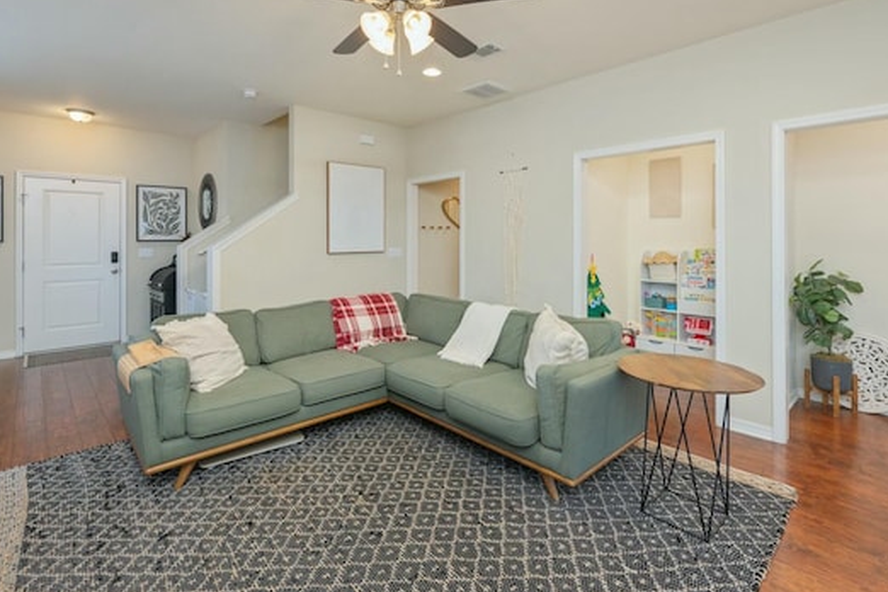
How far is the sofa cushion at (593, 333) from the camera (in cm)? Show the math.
Endpoints: (564, 320), (619, 323)
Real span ≈ 35.4 cm
Span in pixels = √((619 - 564)² + (323 - 320)²) = 55 px
Focal length ≈ 460 px
Distance from the camera = focal length × real span / span in pixels = 460 × 35.4 / 55 = 296.1 cm
